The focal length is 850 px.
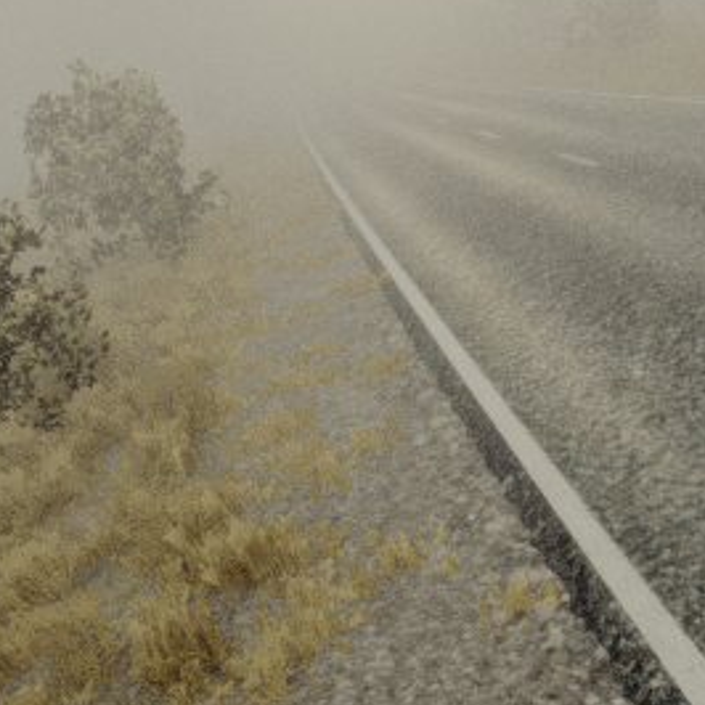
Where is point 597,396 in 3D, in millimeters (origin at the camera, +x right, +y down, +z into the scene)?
(1792, 328, 5995)

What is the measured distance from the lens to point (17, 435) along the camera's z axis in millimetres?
8512

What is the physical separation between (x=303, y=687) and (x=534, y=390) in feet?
10.0

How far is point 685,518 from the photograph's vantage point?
4.37m

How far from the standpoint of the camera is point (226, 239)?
15672 mm

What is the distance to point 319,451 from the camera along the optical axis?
680 cm

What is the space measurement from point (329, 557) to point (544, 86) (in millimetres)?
26257

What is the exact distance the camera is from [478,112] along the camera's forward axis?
24115mm

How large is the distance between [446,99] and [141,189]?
17.4 metres

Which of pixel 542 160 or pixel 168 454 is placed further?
pixel 542 160

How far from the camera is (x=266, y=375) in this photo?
9.22 m

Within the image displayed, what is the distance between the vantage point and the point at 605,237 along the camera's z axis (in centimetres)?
941

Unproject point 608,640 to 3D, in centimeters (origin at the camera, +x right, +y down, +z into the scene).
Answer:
(124, 139, 387)

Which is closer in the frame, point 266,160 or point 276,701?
point 276,701

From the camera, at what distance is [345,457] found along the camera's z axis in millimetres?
6747

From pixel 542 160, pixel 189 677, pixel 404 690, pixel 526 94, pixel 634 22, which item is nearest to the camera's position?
pixel 404 690

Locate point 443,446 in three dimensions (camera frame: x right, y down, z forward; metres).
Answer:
(0.72, 0.73, 6.38)

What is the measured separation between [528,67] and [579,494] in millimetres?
32649

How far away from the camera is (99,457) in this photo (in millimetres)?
8540

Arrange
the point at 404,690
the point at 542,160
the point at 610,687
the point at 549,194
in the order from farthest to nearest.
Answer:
1. the point at 542,160
2. the point at 549,194
3. the point at 404,690
4. the point at 610,687

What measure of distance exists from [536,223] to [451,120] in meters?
13.9

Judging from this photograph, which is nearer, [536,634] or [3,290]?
[536,634]
